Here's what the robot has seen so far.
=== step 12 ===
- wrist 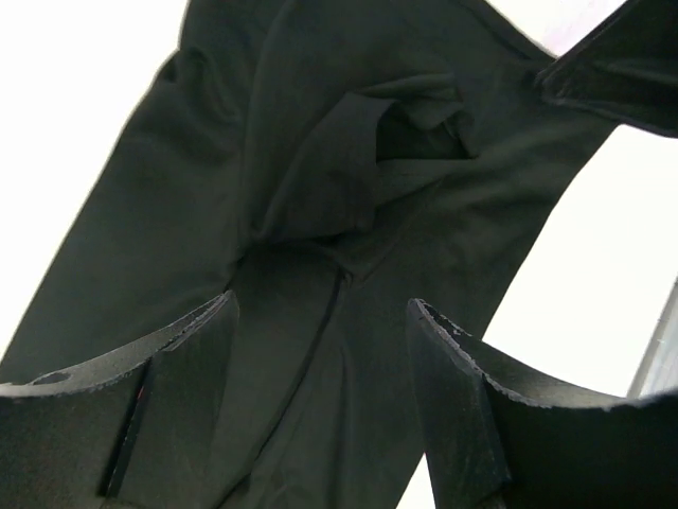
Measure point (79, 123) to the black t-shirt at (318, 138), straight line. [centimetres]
~13.1 cm
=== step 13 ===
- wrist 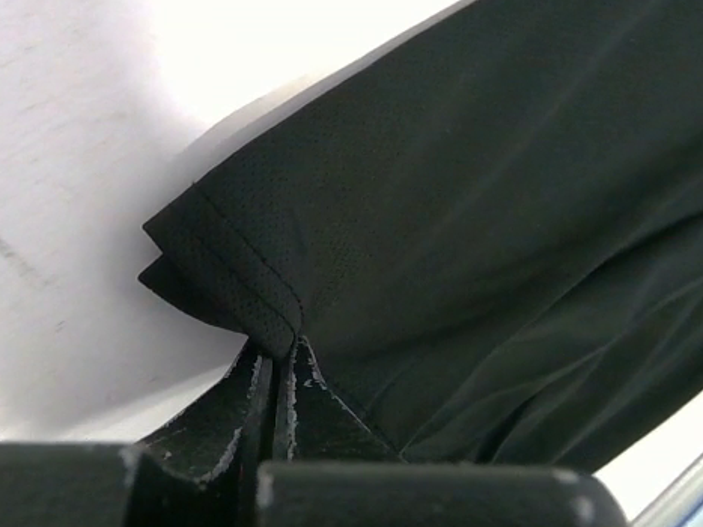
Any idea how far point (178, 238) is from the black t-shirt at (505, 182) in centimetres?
~9.6 cm
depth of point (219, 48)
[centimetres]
~11.3 cm
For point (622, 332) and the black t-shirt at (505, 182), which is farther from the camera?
Point (622, 332)
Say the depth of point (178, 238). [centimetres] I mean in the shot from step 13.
~12.3 cm
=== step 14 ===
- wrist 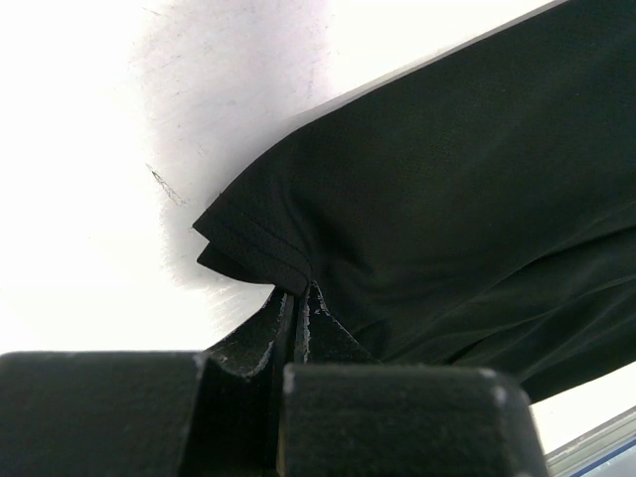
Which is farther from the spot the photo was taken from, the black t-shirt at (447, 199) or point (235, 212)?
The black t-shirt at (447, 199)
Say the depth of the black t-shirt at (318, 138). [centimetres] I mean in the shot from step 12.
~22.7 cm
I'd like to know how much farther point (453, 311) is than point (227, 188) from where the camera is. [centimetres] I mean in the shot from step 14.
~6.4 cm
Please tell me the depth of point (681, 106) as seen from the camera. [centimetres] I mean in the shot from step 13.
~20.2 cm
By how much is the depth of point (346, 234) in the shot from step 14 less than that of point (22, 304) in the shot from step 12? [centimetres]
7.4 cm
